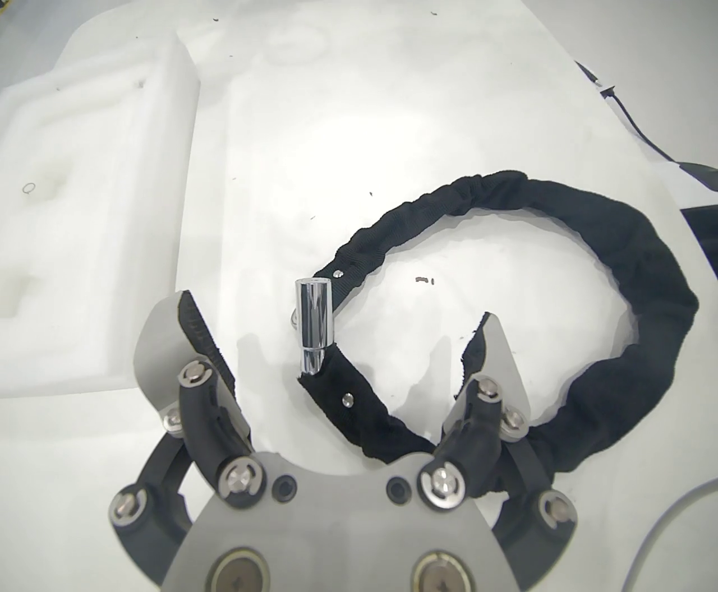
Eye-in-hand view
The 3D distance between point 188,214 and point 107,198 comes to 5.2 cm.
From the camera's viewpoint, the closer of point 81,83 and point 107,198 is point 107,198.
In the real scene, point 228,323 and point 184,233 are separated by 8.5 cm, point to point.
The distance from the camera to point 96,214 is 16.8 cm.
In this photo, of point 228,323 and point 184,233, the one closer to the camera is point 228,323.
